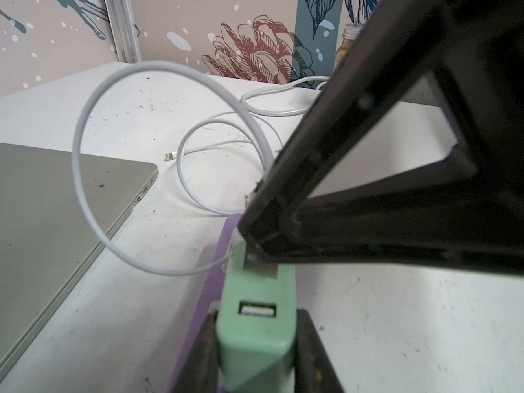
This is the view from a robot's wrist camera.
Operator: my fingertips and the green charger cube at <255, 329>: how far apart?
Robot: approximately 2.0 centimetres
